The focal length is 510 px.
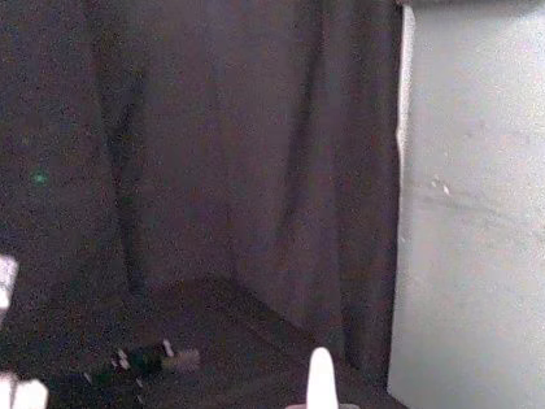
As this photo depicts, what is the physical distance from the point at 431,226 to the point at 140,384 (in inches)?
23.82

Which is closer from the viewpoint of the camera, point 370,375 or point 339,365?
point 339,365

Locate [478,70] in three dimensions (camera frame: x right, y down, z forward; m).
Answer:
(0.309, -0.200, 0.765)

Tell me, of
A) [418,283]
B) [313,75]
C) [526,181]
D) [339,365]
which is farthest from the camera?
[418,283]

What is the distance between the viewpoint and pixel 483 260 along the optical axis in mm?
804

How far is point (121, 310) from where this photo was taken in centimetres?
82.6

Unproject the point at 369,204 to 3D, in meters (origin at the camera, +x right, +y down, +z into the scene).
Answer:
(0.173, 0.001, 0.912)

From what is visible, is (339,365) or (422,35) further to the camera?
(422,35)

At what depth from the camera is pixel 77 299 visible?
85.1 cm

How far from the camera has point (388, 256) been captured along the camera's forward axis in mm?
920

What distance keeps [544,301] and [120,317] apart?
645mm

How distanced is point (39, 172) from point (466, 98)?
655 millimetres

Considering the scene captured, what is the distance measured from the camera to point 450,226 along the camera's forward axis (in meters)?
0.850

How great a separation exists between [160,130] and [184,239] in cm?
19.7

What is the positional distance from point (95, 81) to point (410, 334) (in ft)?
2.316

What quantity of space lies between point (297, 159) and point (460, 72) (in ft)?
0.975

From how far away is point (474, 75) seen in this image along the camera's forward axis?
772 millimetres

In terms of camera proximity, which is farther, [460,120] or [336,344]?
[336,344]

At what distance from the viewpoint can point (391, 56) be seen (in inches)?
33.70

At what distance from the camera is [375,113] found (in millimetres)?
874

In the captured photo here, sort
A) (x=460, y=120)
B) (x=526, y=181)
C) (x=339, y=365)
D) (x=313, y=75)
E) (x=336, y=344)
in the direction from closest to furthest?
(x=339, y=365) < (x=526, y=181) < (x=460, y=120) < (x=313, y=75) < (x=336, y=344)

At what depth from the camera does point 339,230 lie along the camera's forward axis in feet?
3.089

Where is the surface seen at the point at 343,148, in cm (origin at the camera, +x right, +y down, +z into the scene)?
(12.4, -9.7, 89.8)
